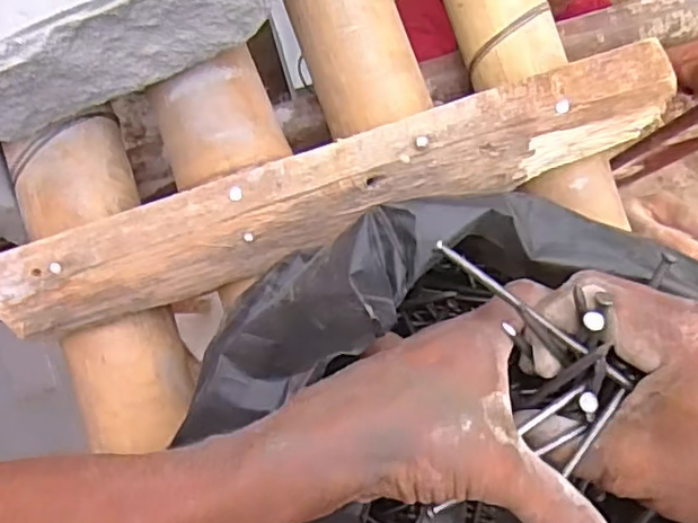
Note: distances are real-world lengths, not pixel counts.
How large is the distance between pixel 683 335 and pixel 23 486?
0.716 feet

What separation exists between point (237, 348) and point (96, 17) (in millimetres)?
175

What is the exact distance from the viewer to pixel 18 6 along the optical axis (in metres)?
0.33

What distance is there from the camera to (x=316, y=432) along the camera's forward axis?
22.9 cm

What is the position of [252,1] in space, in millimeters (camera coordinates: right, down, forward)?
(-51, -136, 363)

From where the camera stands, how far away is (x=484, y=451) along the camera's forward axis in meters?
0.24

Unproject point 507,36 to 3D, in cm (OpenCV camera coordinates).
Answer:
(9.9, -14.0, 43.0)

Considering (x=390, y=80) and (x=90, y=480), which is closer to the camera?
(x=90, y=480)

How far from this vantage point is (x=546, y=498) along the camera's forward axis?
0.25 metres

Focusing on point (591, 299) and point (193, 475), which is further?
point (591, 299)

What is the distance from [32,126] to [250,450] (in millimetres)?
266

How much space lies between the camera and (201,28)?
370 millimetres

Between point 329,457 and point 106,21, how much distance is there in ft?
0.80

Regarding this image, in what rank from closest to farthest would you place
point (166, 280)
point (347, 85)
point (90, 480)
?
1. point (90, 480)
2. point (166, 280)
3. point (347, 85)

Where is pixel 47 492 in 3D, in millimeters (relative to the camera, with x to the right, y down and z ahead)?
(-85, 65, 194)

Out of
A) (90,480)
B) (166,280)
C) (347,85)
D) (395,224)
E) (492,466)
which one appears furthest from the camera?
(347,85)

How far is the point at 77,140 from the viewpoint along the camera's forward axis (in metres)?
0.42

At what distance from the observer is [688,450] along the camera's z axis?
24.5cm

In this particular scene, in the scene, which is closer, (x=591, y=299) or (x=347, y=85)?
(x=591, y=299)

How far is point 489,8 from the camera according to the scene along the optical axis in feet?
1.42

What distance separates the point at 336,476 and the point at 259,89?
0.27 m

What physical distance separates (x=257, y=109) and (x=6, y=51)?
0.477ft

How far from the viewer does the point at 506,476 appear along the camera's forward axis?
0.24m
